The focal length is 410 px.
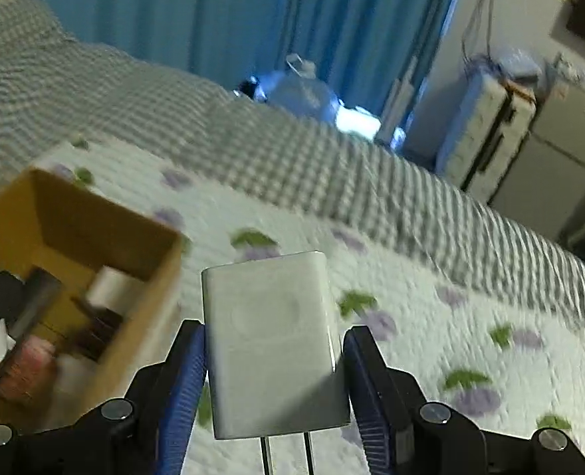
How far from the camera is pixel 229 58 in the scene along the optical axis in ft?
6.113

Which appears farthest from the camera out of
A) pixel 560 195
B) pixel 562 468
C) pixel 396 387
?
pixel 560 195

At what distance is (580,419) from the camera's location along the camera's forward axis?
31.4 cm

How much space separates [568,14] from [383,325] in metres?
1.946

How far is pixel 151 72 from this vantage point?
664 millimetres

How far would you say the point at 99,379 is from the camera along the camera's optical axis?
22.7 centimetres

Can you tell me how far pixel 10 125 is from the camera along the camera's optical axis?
0.497m

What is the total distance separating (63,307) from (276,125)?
0.388 meters

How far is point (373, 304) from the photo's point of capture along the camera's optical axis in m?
0.428

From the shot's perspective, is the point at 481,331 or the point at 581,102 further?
the point at 581,102

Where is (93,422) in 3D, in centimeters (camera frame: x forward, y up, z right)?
(7.2, -3.9, -4.1)

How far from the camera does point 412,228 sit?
506mm

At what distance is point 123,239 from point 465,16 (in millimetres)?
1990

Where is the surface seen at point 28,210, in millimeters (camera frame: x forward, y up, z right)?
(352, 26, -265)

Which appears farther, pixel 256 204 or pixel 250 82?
pixel 250 82

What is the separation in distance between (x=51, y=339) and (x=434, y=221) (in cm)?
46.9

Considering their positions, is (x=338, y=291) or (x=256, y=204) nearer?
(x=338, y=291)

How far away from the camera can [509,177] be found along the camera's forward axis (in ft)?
5.419

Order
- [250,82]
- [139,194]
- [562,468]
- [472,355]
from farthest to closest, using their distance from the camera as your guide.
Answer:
[250,82], [139,194], [472,355], [562,468]

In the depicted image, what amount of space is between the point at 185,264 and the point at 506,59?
66.88 inches

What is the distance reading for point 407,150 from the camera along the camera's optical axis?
7.231 ft

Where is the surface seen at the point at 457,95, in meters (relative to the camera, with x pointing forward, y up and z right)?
(1.916, 0.729, 0.862)

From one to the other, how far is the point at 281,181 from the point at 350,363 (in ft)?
1.373
